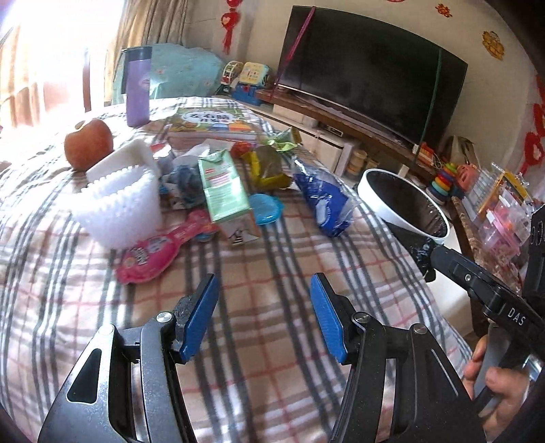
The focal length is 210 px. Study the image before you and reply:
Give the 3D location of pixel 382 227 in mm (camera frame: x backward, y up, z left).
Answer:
(-259, -5, -167)

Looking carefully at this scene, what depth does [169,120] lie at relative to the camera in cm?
40.9

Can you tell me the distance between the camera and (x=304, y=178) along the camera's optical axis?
0.25 meters

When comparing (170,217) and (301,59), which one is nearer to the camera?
(170,217)

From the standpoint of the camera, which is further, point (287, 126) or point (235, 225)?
point (287, 126)

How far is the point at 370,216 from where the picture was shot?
27.3 cm

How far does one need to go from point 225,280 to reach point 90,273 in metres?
0.13

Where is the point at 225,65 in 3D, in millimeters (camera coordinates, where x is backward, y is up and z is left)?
(-1415, 1368, 317)

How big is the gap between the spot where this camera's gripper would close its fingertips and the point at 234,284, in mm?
50

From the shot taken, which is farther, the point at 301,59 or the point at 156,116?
the point at 301,59

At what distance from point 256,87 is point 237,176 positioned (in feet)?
5.02

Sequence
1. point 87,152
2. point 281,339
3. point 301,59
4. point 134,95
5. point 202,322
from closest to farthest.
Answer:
point 202,322 < point 281,339 < point 87,152 < point 134,95 < point 301,59

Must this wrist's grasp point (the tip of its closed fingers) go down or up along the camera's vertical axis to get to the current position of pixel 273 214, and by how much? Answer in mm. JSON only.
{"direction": "up", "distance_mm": 45}

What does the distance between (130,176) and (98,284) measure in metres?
0.10

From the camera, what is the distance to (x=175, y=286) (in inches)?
6.10

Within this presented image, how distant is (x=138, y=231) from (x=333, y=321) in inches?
6.32

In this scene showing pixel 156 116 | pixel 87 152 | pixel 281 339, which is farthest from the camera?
pixel 156 116

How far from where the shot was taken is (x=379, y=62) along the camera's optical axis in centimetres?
82.7

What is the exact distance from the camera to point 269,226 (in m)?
0.23

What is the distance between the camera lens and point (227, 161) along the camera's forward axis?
0.19m

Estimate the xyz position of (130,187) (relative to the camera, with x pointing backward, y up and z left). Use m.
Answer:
(-0.142, 0.029, 0.104)

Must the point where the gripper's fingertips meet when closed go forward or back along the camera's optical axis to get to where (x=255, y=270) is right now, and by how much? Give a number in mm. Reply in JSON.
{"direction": "forward", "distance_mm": 55}

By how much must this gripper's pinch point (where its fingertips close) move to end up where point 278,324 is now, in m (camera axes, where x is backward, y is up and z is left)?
(-0.023, -0.045, -0.013)

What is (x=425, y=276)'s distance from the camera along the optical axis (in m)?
0.27

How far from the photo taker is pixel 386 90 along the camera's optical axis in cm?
90.6

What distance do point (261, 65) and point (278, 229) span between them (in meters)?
1.60

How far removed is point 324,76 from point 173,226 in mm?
1450
